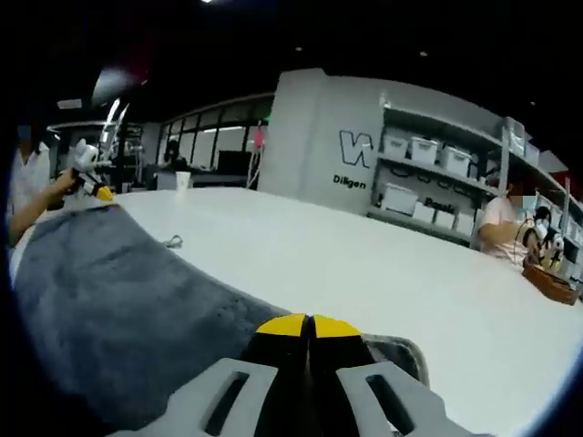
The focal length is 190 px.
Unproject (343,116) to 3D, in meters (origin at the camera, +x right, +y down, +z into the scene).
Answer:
(0.591, -1.596, 2.425)

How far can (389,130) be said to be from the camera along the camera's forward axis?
2.164 metres

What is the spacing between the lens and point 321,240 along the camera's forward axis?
0.424m

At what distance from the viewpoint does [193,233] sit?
0.324 meters

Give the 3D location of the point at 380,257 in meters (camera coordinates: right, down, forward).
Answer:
(0.161, 0.063, 0.378)

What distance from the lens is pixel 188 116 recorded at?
448.2 cm

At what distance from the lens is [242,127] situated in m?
3.767

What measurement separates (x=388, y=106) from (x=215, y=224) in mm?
2053

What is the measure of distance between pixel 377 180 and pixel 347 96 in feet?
4.516

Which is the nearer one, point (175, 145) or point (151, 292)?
point (151, 292)

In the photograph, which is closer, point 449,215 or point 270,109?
point 449,215

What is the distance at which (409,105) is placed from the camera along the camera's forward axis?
2000 mm

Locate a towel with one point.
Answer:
[109,291]

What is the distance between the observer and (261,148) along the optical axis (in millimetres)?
2741

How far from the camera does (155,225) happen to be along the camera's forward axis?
314mm

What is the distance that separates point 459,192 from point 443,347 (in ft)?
8.883

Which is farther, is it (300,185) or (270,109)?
(270,109)

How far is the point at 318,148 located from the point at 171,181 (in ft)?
7.124
